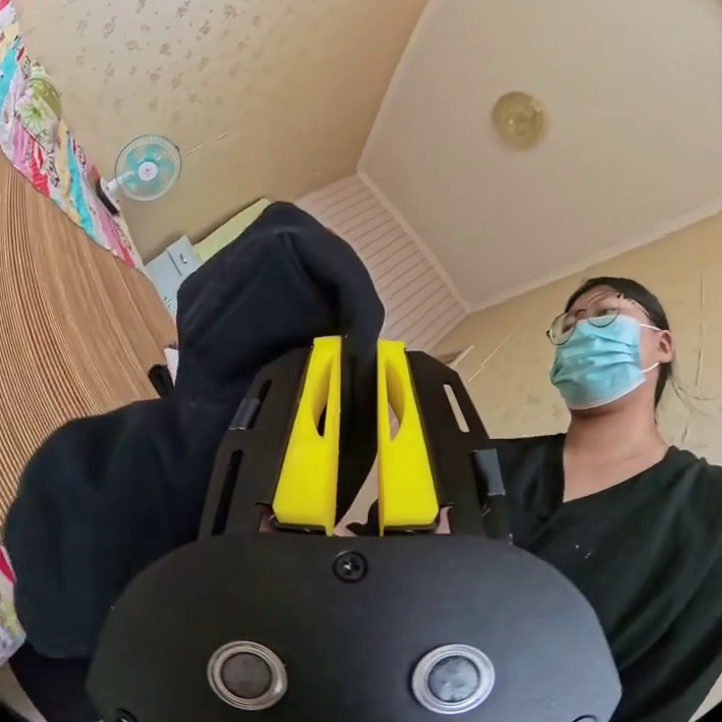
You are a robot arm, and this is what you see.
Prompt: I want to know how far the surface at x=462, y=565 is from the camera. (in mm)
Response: 48

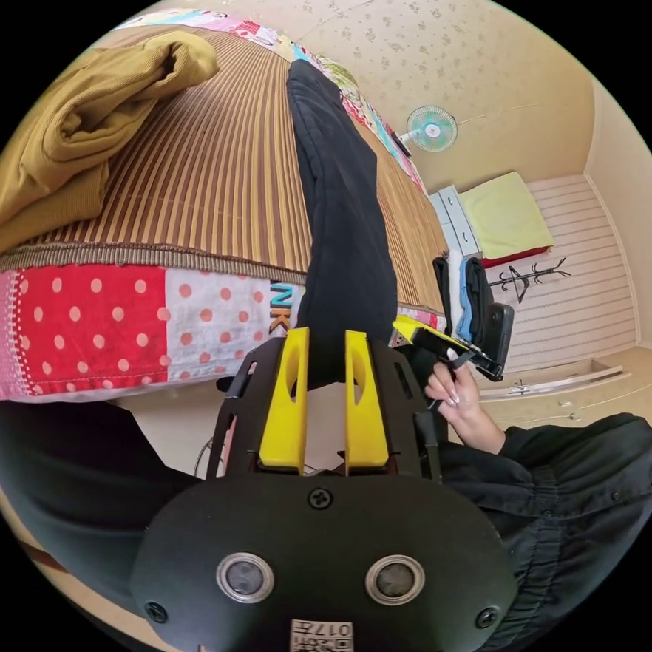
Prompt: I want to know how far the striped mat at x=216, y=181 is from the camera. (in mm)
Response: 233

